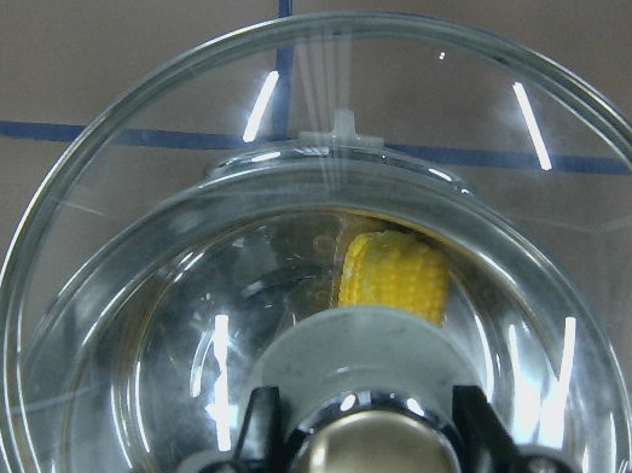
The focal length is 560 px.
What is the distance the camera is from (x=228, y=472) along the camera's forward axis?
11.2 cm

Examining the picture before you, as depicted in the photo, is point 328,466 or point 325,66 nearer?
point 328,466

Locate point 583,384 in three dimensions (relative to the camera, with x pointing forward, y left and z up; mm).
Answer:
(217, -104, -58)

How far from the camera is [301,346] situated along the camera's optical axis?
15.5 cm

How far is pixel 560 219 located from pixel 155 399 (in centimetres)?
25.4

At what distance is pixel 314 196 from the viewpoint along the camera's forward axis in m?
0.222

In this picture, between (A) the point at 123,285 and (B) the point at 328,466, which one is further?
(A) the point at 123,285

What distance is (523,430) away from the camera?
0.852 feet

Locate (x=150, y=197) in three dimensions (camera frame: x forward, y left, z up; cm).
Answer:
(32.1, 9.5, 2.3)

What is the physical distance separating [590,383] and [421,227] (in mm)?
88

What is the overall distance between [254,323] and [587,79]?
0.247 meters

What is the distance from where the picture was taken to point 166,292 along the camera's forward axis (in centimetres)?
23.0

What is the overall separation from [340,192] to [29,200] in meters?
0.214

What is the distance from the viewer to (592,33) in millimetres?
329

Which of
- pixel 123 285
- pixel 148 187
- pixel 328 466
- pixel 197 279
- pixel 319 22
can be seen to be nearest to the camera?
pixel 328 466

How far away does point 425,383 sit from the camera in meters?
0.147

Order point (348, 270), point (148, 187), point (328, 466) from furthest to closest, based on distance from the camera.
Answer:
point (148, 187), point (348, 270), point (328, 466)

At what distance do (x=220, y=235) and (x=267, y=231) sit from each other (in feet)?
0.080

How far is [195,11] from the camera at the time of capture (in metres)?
0.324

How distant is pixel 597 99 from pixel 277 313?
164mm

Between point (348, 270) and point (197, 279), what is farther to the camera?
point (348, 270)

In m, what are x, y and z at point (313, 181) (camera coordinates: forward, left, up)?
(0.221, 0.001, 0.022)

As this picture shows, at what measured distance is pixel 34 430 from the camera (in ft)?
0.633
